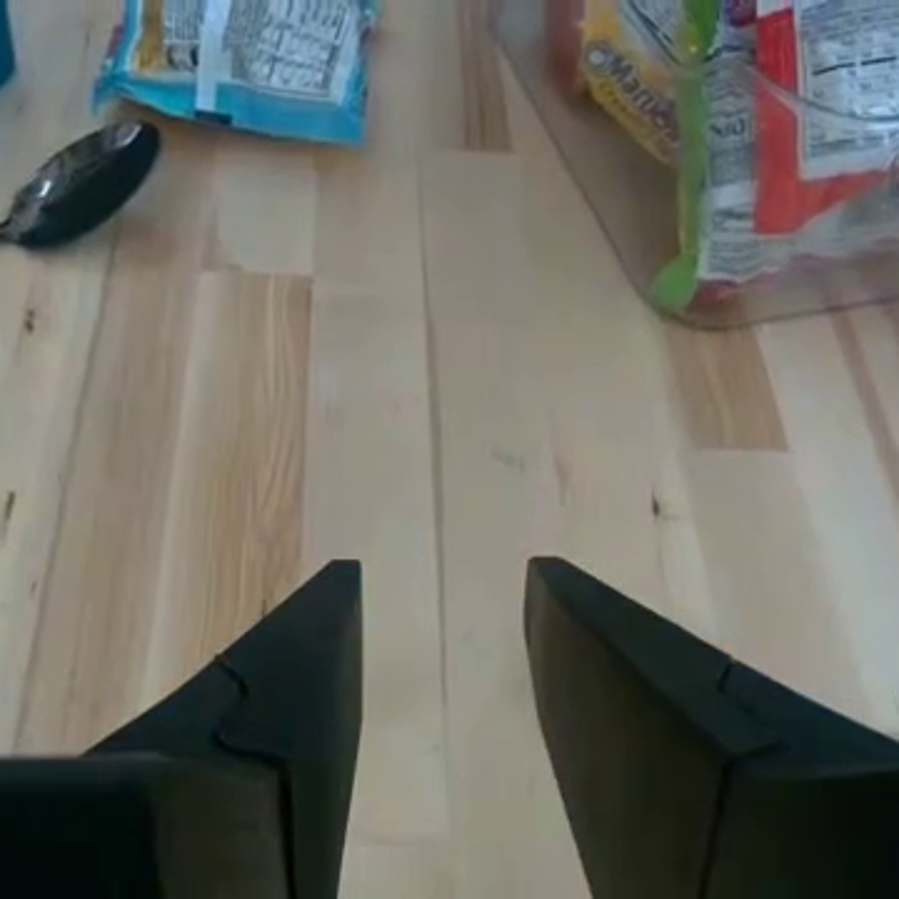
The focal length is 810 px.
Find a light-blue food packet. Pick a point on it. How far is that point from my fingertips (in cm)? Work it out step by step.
Where the fingertips would meet: at (457, 598), depth ≈ 11.0 cm
Light-blue food packet: at (240, 63), depth ≈ 33.1 cm
Forward = object depth - fingertip depth = 33.1 - 11.0 = 22.1 cm
Right of the fingertips ≈ -6.8 cm
Down from the fingertips ≈ -18.1 cm
Straight-line distance = √(forward² + right² + down²) = √(22.1² + (-6.8)² + (-18.1)²) = 29.4 cm
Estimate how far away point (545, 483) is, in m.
0.282
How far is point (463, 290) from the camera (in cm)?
32.3
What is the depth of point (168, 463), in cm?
27.3
